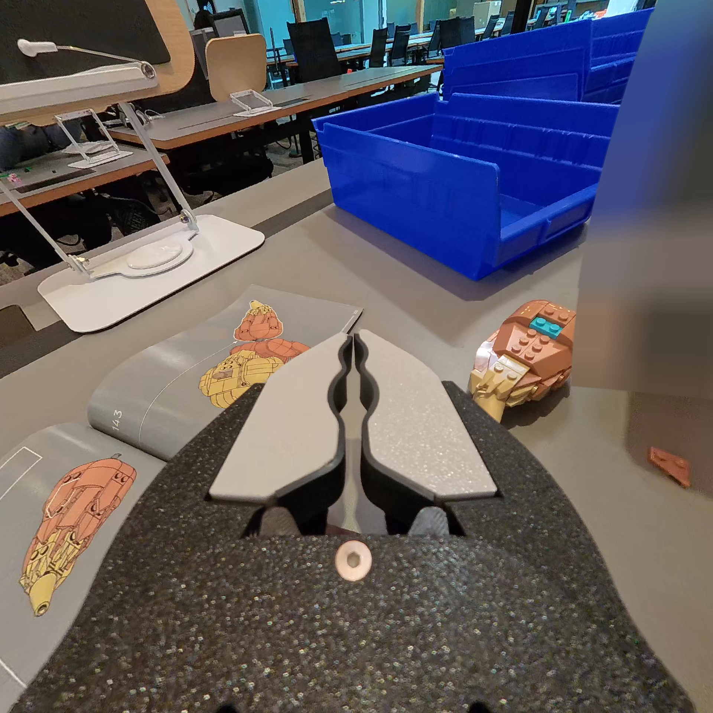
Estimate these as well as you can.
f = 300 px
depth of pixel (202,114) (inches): 64.6
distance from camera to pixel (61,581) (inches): 5.1
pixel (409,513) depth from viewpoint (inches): 2.7
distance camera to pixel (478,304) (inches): 10.5
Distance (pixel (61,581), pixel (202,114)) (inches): 86.5
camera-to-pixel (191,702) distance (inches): 1.4
